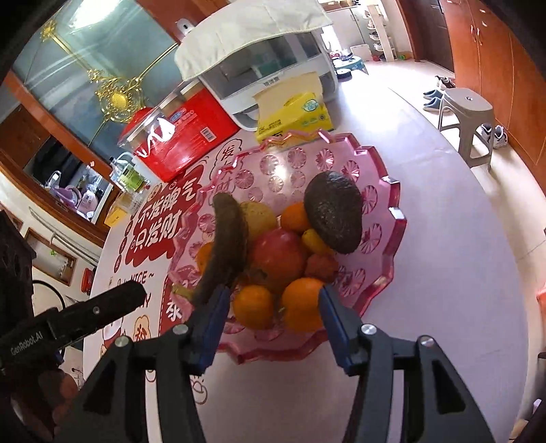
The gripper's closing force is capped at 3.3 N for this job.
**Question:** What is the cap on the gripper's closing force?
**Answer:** The closing force is capped at 3.3 N.

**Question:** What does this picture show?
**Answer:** A pink basket of mixed fruit sits on a table, with black gripper fingers in front of it and packages and a cloth-covered container behind.

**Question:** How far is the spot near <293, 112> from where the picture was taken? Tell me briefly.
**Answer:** 31.1 cm from the camera.

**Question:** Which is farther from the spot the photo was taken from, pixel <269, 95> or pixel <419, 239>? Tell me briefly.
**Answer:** It would be pixel <269, 95>.

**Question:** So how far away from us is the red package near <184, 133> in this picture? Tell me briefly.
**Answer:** The camera is 46.2 cm from the red package near <184, 133>.

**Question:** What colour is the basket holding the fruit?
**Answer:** Pink.

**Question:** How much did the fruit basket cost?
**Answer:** Can't tell from the photo.

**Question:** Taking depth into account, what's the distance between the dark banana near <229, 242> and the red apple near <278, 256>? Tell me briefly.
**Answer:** Around 4.8 cm, point to point.

